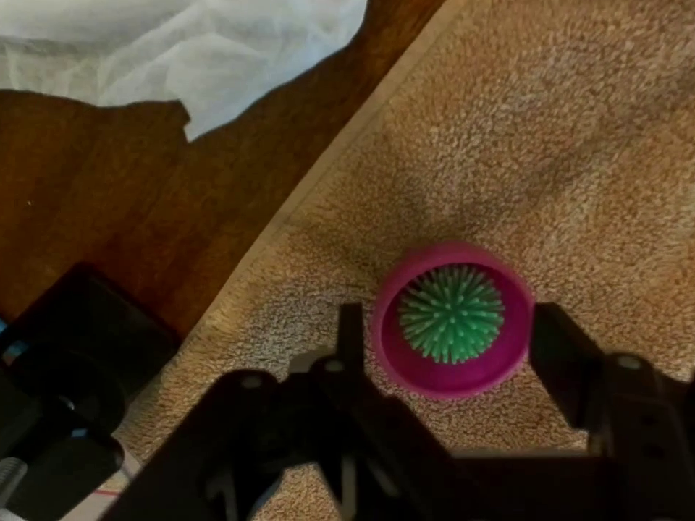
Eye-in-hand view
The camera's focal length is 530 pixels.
From this vantage point, how far off is the green ball @ (451, 314)?
Answer: 18.4 cm
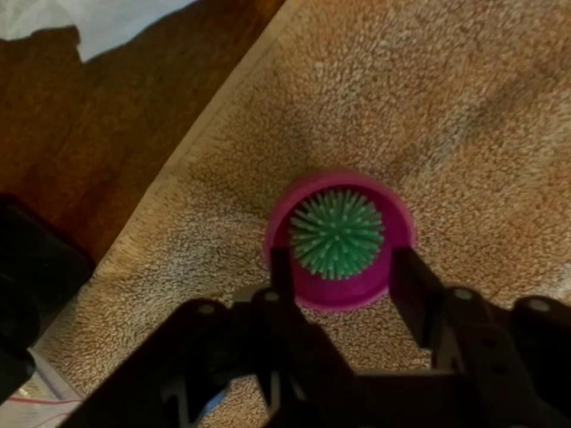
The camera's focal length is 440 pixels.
From this vantage point, how far off is the purple bowl @ (336, 298)?
Answer: 18.0 cm
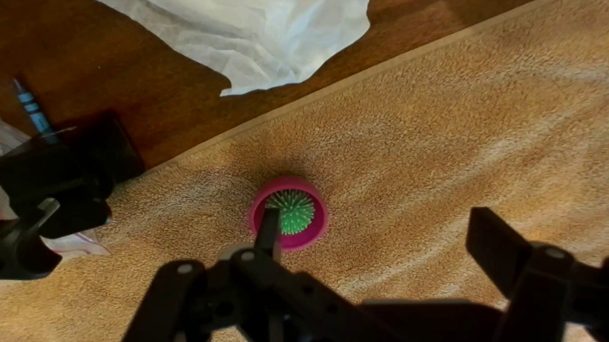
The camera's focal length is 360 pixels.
From this vantage point, how far off is the green ball @ (298, 212)?
Answer: 26.7 cm
